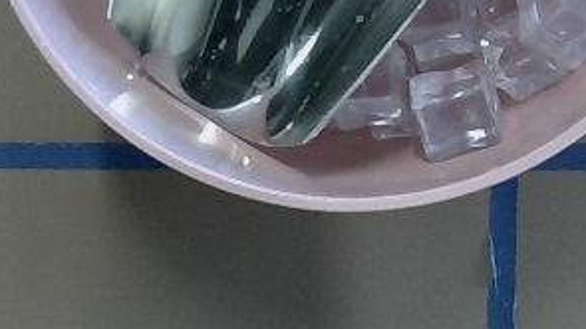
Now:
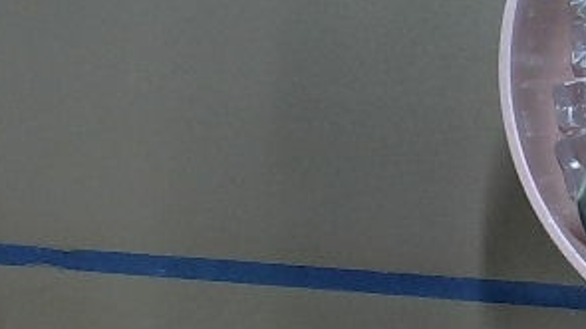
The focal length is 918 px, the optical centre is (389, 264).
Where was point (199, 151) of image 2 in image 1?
out of view
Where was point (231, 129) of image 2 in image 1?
out of view
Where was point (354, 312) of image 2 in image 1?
out of view
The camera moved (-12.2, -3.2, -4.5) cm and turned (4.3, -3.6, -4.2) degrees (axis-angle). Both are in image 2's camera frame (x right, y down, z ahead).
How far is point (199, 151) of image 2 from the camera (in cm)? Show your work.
Match in image 1: out of view, so can't triangulate
Estimated depth ~ 41.2 cm
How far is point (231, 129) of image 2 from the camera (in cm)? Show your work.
Match in image 1: out of view, so can't triangulate
Estimated depth ~ 41.0 cm
